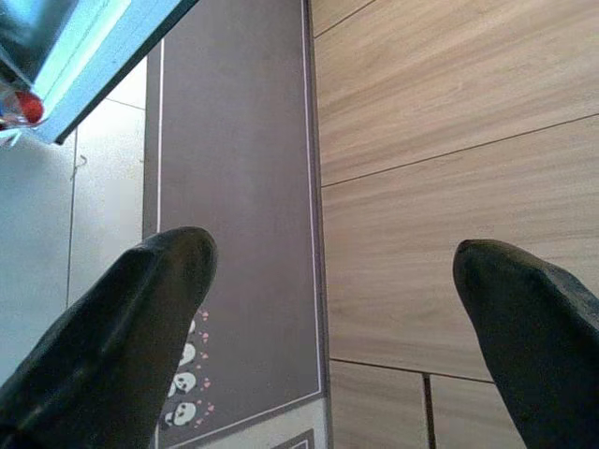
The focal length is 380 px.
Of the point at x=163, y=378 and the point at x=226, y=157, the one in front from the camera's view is the point at x=163, y=378.
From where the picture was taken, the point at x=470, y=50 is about 31 in away.
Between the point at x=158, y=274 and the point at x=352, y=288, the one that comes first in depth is the point at x=158, y=274.
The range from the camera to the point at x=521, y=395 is 3 in.
